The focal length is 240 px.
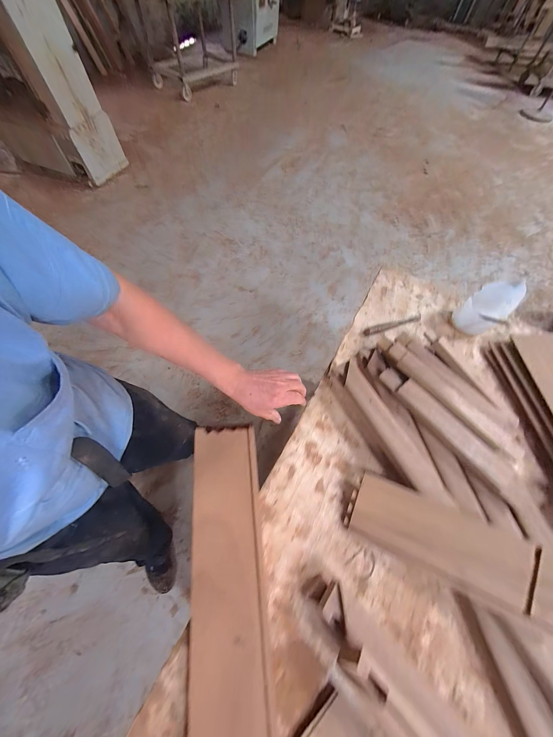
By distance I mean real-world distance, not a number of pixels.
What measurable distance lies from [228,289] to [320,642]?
1601mm

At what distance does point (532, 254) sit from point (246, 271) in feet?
7.236

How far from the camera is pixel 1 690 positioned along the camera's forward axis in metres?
0.805

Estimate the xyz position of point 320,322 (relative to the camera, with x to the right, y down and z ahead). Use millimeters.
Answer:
(284, -300, 1545)

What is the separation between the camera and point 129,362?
4.435ft

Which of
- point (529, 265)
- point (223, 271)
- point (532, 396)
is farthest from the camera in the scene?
point (529, 265)

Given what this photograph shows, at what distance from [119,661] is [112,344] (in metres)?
1.350

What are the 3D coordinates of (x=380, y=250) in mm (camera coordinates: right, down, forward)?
(772, -873, 1756)

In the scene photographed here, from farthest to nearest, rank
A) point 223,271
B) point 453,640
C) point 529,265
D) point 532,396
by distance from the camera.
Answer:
point 529,265 > point 223,271 > point 532,396 > point 453,640

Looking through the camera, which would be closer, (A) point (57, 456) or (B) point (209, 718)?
(A) point (57, 456)

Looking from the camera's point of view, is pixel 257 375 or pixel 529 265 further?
pixel 529 265

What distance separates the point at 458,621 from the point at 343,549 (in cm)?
20.8

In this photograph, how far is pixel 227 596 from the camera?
0.380 m

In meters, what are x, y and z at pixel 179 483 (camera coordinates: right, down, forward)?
(-0.444, 0.526, 1.087)

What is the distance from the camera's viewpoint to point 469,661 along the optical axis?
376 mm

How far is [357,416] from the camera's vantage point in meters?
0.535

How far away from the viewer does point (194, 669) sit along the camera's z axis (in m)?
0.352

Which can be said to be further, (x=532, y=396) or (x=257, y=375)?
(x=532, y=396)

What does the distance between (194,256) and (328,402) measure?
5.281 ft

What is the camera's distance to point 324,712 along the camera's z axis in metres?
0.344

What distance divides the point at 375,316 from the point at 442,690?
70.7 cm

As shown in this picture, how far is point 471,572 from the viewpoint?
0.371 m

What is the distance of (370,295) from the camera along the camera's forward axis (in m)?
0.687
